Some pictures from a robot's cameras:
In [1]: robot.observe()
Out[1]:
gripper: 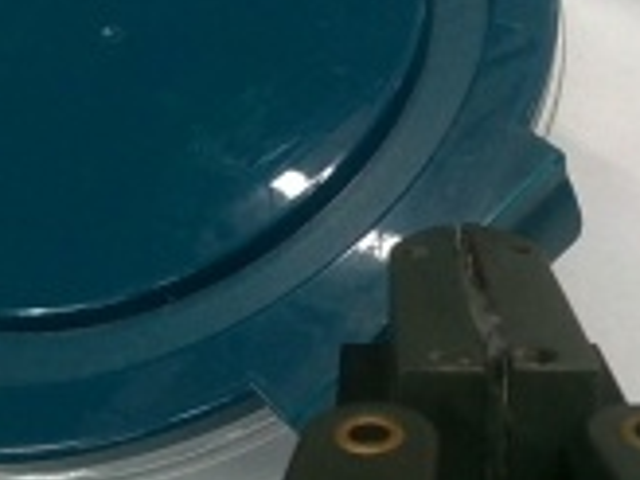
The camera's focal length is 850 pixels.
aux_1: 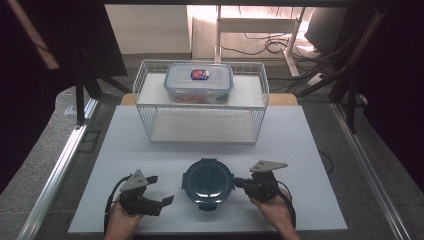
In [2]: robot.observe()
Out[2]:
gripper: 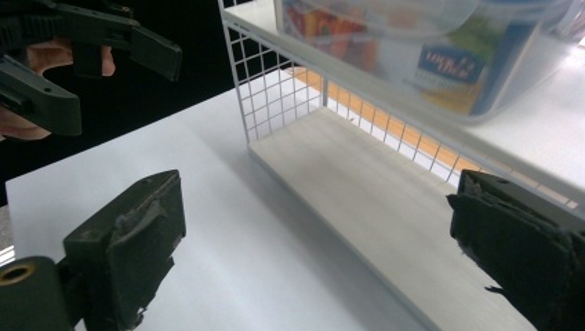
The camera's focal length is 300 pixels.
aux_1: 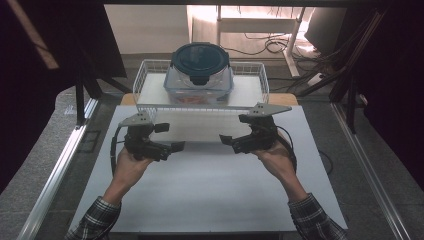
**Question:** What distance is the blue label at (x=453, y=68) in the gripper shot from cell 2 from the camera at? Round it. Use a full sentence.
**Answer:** From the lens, the blue label at (x=453, y=68) in the gripper shot from cell 2 is about 15 cm away.

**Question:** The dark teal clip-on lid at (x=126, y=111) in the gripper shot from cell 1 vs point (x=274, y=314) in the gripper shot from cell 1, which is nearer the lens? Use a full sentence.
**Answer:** In the depth comparison of the dark teal clip-on lid at (x=126, y=111) in the gripper shot from cell 1 and point (x=274, y=314) in the gripper shot from cell 1, the closer one is point (x=274, y=314) in the gripper shot from cell 1.

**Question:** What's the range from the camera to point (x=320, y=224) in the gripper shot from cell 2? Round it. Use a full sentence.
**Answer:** The range from the camera to point (x=320, y=224) in the gripper shot from cell 2 is 36 cm.

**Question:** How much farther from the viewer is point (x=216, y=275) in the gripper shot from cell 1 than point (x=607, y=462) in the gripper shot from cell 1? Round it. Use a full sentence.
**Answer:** The camera's distance to point (x=216, y=275) in the gripper shot from cell 1 is greater than its distance to point (x=607, y=462) in the gripper shot from cell 1 by 5 cm.

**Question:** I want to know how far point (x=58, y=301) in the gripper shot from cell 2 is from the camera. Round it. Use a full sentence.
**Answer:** The camera sees point (x=58, y=301) in the gripper shot from cell 2 at a depth of 5 cm.

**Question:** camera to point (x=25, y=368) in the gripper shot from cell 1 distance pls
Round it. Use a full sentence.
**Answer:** Looking through the camera, point (x=25, y=368) in the gripper shot from cell 1 is about 12 cm away.

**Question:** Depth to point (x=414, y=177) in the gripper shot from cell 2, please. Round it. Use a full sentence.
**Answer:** In camera coordinates, point (x=414, y=177) in the gripper shot from cell 2 has a depth of 38 cm.

